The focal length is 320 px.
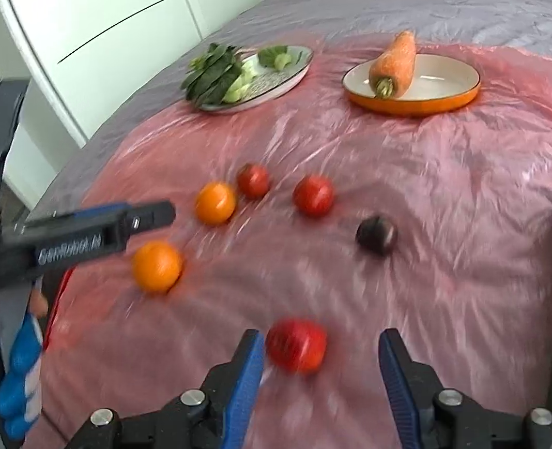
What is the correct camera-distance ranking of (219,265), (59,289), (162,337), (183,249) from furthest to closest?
(59,289)
(183,249)
(219,265)
(162,337)

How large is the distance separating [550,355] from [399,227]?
0.438 feet

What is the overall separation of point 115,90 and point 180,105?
73.4 cm

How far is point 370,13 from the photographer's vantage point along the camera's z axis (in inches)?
22.83

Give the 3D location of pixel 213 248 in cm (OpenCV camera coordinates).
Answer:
(-5.2, 1.9, 26.2)

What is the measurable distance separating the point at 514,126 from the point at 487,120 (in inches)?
1.16

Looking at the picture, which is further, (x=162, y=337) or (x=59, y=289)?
(x=59, y=289)

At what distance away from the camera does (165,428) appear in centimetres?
6.4

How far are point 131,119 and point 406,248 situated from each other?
0.562 metres

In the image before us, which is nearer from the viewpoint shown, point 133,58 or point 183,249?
point 183,249

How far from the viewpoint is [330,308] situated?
191 mm

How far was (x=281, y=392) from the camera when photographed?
16.7 centimetres

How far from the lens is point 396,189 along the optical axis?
0.227 m

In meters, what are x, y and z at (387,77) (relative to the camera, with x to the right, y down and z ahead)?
(0.115, -0.162, 0.306)

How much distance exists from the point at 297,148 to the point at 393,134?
94mm

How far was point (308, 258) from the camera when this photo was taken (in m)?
0.221

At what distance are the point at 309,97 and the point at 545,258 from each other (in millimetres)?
323

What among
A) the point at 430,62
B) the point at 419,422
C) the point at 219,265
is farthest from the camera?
the point at 430,62

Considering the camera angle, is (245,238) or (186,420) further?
(245,238)

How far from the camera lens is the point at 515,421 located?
54mm

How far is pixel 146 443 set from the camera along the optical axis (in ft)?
0.206

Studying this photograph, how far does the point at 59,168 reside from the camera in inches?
49.38

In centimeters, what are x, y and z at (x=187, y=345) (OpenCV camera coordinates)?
(-6.5, 8.3, 20.9)
